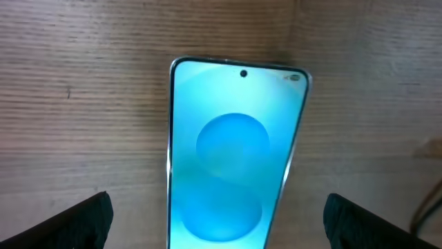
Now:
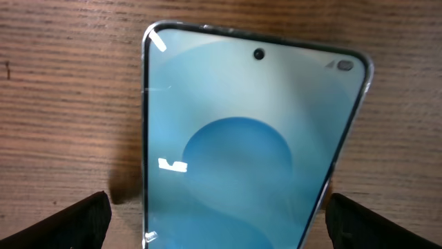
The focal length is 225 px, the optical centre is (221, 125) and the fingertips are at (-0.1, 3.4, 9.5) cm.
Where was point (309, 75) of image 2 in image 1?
[274, 84]
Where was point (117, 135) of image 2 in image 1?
[146, 133]
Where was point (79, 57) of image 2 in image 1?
[121, 80]
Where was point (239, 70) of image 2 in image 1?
[232, 84]
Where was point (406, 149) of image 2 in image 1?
[338, 126]
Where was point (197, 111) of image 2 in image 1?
[205, 111]
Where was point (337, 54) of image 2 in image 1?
[289, 71]
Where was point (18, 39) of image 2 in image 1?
[77, 70]
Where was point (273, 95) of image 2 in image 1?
[253, 98]
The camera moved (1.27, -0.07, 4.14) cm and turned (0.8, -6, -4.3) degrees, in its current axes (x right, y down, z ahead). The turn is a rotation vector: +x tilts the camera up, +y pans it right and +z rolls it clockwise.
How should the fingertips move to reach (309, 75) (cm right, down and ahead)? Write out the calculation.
Match in image 1: (274, 84)
Lens distortion: small, but the point shifts too little to triangulate reliably
Depth ≈ 7.8 cm
Right of the camera = (x − centre x) × depth ÷ focal length = (309 − 221) × 7.8 ÷ 225 = 3.1 cm
Down from the camera = (y − centre y) × depth ÷ focal length = (75 − 125) × 7.8 ÷ 225 = -1.7 cm
From the fingertips = (right, down, depth) − fingertips = (3.1, -1.7, 7.8) − (-0.1, 3.4, 9.5) = (3.2, -5.1, -1.7) cm
Between the fingers? no
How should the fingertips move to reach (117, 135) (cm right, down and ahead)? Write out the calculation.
Match in image 1: (146, 133)
Lens distortion: small
With the camera's turn undone = (146, 133) rotated by (-0.8, 6, 4.3) degrees = (171, 131)
Disparity in x = 171 − 117 = 54 px
Pixels from centre = 171 − 221 = -50 px
Depth = (focal length × move right − pixels from centre × move ahead) ÷ disparity = (225 × 1.27 − (-50) × 4.14) ÷ 54 = (285.75 − (-207)) ÷ 54 = 492.75 ÷ 54 = 9.1 cm
Right of the camera = (x − centre x) × depth ÷ focal length = (117 − 221) × 9.1 ÷ 225 = -4.2 cm
Down from the camera = (y − centre y) × depth ÷ focal length = (135 − 125) × 9.1 ÷ 225 = 0.4 cm
From the fingertips = (right, down, depth) − fingertips = (-4.2, 0.4, 9.1) − (-0.1, 3.4, 9.5) = (-4.1, -3.0, -0.4) cm
Between the fingers? no
